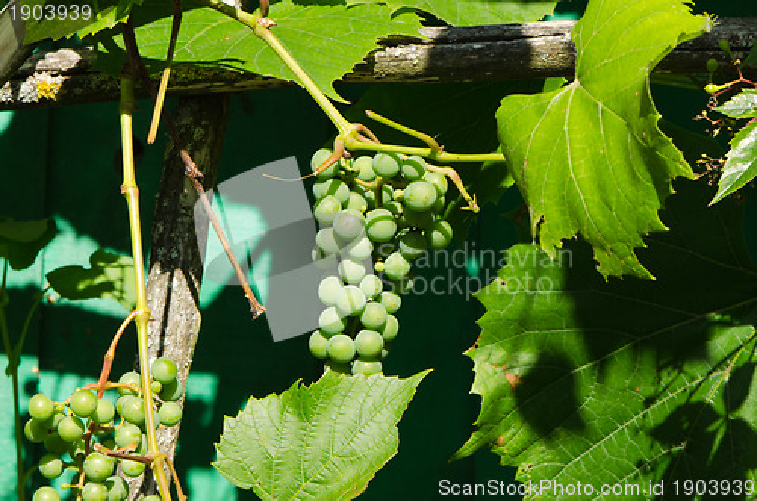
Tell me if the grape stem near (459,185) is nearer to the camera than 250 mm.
no
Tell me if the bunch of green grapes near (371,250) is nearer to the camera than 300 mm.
no
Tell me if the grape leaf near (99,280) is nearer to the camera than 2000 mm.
yes
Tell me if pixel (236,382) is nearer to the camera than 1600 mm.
yes
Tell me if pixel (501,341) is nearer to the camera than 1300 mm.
yes
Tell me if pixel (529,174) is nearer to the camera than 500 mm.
no
